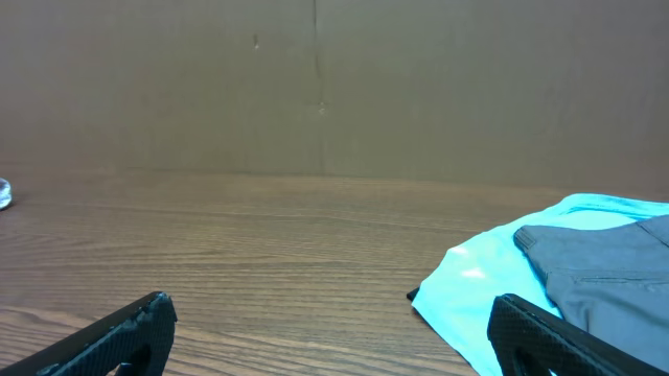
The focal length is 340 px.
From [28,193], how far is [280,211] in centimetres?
47.4

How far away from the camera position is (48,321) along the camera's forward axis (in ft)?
1.095

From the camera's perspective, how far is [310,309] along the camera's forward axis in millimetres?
343

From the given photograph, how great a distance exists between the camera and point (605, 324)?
0.892 ft

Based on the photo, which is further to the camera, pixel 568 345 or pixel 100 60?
pixel 100 60

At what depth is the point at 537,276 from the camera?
345 millimetres

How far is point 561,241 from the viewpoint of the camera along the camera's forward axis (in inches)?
14.98

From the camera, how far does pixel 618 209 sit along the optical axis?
0.452 meters

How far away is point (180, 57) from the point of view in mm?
584

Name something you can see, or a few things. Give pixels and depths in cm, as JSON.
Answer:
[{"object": "grey shorts", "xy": [612, 265], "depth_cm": 34.9}, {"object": "brown cardboard wall", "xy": [315, 84], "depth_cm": 57.0}]

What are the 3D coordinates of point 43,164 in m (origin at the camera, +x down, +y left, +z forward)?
(-0.049, 0.632, 0.736)

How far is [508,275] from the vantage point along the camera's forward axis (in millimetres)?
358

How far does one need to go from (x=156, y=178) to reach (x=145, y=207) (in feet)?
0.424

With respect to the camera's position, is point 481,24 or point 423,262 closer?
point 423,262

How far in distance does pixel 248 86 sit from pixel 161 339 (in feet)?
1.817

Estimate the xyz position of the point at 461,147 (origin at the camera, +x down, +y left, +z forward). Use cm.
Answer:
(-6.7, -22.3, 58.0)

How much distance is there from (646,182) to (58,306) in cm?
84.8

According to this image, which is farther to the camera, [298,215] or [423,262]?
[298,215]
